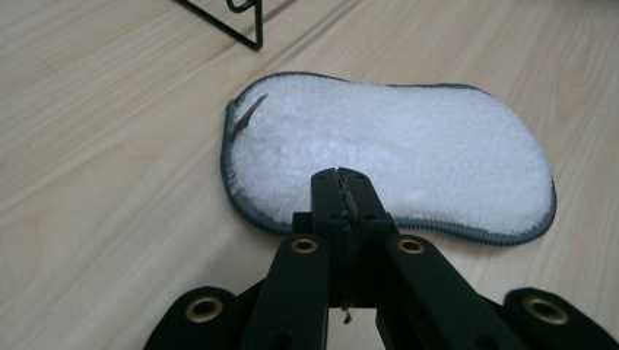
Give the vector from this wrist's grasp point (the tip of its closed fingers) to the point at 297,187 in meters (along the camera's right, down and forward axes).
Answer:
(-0.016, -0.001, 0.028)

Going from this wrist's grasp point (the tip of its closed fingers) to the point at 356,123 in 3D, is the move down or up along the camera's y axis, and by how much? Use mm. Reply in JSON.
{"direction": "up", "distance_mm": 32}

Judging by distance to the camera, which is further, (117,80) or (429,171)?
(117,80)

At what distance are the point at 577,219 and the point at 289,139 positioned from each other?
0.529 ft

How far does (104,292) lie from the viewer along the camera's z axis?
0.12 m

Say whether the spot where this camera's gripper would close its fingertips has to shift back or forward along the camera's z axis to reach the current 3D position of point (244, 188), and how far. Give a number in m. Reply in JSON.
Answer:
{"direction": "forward", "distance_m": 0.028}

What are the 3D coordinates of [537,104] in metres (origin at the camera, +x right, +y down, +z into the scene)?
(0.153, -0.047, 0.209)

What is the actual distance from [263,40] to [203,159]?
0.09 m

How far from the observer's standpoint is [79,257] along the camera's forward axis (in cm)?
12.9

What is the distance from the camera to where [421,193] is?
146 millimetres

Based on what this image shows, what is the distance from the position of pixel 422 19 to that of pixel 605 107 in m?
0.14

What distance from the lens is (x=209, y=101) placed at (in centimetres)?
17.5

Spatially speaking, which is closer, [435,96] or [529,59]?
[435,96]

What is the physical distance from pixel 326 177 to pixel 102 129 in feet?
0.41

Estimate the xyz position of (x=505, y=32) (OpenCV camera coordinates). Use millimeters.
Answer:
(154, -110, 243)

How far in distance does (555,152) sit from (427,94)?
91 millimetres

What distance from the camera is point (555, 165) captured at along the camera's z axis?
18.6 cm

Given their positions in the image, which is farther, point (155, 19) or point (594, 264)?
point (155, 19)

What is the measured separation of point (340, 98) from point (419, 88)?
0.05m

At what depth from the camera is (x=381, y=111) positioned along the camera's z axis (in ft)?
0.54

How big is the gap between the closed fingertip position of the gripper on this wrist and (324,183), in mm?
16

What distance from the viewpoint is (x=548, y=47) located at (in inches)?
9.49

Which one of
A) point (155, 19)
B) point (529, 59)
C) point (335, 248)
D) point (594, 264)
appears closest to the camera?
point (335, 248)

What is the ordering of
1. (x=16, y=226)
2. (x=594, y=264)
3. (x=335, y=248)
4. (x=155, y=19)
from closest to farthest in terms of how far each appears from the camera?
(x=335, y=248)
(x=16, y=226)
(x=594, y=264)
(x=155, y=19)

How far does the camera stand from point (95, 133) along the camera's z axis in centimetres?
15.7

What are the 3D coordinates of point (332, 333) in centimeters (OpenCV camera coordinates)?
(1.0, 6.4, 12.7)

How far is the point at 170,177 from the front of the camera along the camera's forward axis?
0.15 meters
